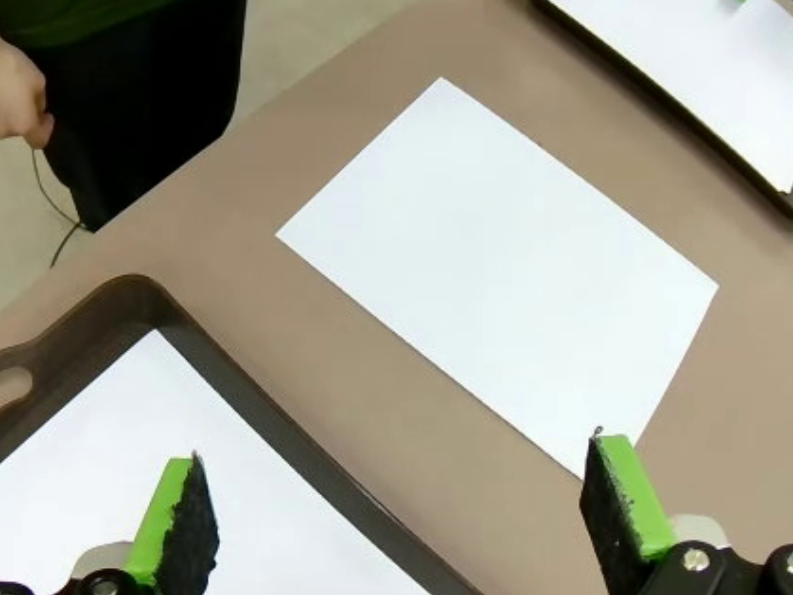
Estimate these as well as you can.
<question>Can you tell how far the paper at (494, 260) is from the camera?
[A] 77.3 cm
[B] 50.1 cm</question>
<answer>[B]</answer>
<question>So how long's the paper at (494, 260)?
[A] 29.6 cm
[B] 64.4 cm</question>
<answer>[A]</answer>
